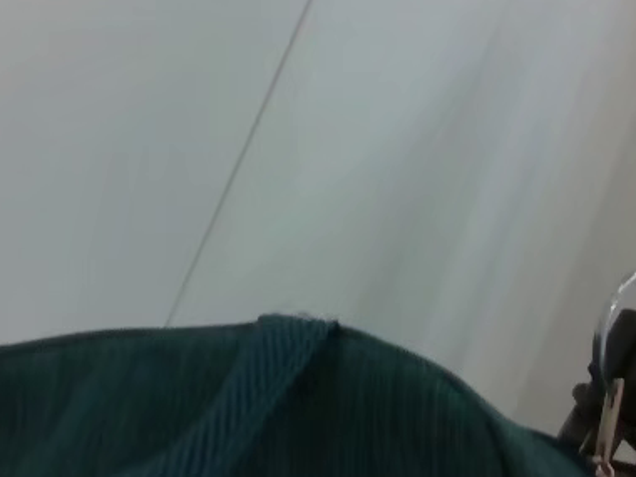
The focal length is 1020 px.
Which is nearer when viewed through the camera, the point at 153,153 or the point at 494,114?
the point at 153,153

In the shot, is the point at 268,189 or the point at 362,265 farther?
the point at 362,265

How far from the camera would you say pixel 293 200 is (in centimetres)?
81.9

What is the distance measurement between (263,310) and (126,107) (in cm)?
27.1

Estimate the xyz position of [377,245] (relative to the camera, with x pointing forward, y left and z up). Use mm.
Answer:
(981, -57, -6)

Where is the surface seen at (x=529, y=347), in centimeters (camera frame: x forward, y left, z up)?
(155.1, -31.5, -16.3)

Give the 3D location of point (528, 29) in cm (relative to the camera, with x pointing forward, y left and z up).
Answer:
(113.2, -22.7, 22.8)

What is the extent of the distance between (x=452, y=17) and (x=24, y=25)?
0.528 m

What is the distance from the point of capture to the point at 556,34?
1.215 meters

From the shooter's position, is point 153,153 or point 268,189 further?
point 268,189

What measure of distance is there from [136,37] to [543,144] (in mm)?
804

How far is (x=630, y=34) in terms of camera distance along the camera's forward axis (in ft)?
4.822

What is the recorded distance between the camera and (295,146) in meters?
0.795

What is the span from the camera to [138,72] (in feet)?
2.001

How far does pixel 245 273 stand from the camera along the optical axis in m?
0.789

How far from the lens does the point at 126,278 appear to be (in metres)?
0.664

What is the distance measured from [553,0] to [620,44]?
1.033ft

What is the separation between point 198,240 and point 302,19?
0.178 metres

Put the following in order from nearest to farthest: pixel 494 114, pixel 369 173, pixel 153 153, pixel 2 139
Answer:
1. pixel 2 139
2. pixel 153 153
3. pixel 369 173
4. pixel 494 114

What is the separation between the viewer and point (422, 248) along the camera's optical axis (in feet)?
3.548

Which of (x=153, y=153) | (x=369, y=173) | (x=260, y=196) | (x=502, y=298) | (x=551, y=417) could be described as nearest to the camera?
(x=153, y=153)

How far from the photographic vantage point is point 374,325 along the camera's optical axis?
1035 millimetres

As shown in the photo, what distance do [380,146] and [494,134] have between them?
0.269 metres
